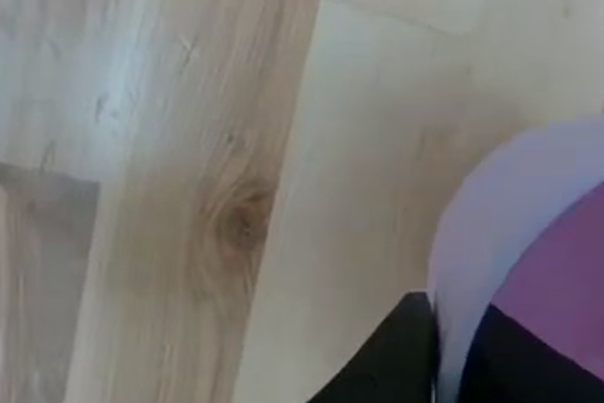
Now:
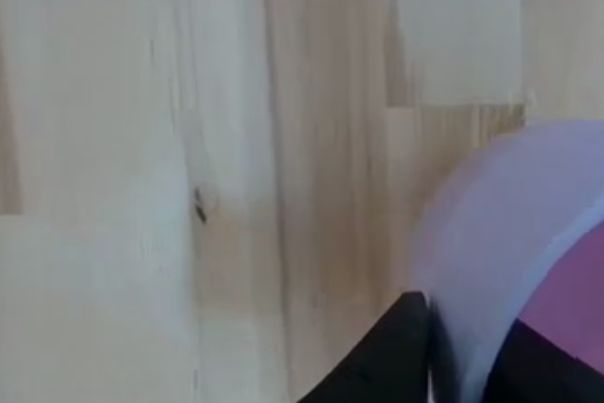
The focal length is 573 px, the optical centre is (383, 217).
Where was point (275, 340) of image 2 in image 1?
out of view
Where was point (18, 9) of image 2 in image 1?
out of view
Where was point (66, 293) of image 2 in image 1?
out of view
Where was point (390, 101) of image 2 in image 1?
out of view
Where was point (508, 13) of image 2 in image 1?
out of view
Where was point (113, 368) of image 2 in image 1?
out of view
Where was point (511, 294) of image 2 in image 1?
moved
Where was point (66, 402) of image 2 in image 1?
out of view
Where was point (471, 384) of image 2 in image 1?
on the gripper
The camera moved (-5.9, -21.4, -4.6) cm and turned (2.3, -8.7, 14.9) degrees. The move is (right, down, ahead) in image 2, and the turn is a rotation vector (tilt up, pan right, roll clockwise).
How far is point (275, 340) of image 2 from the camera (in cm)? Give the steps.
In image 1: out of view, so can't triangulate
Depth ≈ 18.1 cm
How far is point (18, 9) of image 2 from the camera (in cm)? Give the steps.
In image 1: out of view, so can't triangulate
Depth ≈ 16.5 cm
